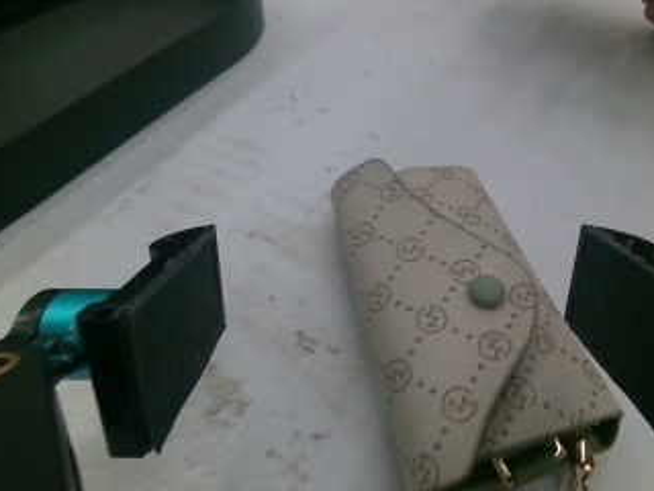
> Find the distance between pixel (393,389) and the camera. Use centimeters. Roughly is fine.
around 12 centimeters
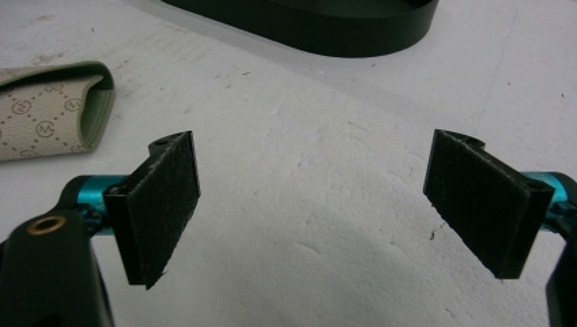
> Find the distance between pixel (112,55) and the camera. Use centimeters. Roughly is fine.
around 22 centimeters
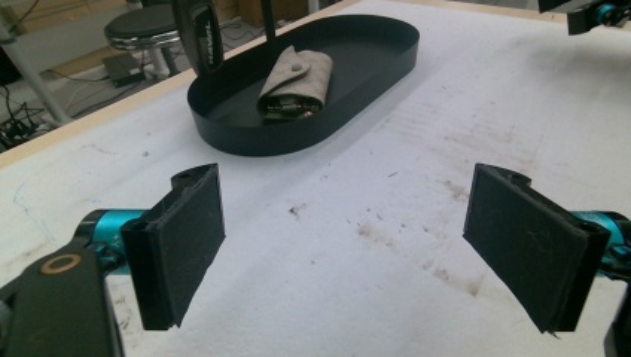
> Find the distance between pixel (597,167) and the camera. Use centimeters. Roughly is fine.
around 24 centimeters
